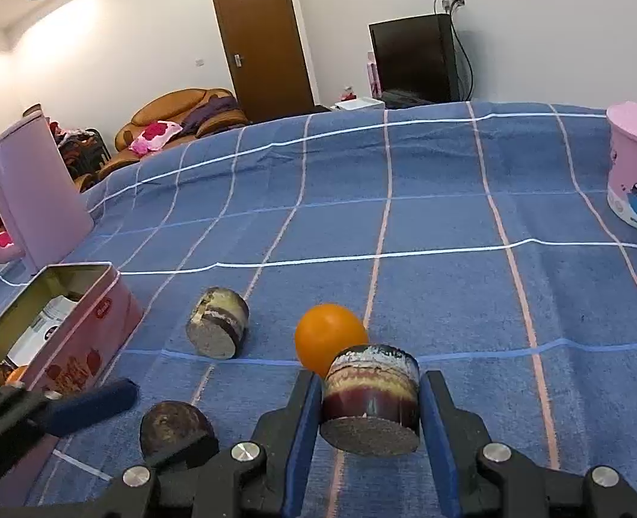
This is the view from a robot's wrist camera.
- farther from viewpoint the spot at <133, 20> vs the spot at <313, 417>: the spot at <133, 20>
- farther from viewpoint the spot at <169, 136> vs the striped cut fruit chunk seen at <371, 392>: the spot at <169, 136>
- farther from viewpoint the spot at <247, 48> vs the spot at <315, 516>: the spot at <247, 48>
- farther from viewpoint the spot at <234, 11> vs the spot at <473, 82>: the spot at <234, 11>
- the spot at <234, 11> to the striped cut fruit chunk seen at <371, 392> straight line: 4.55 m
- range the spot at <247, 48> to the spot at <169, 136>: 1.50 m
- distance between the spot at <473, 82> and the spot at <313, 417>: 1.68 m
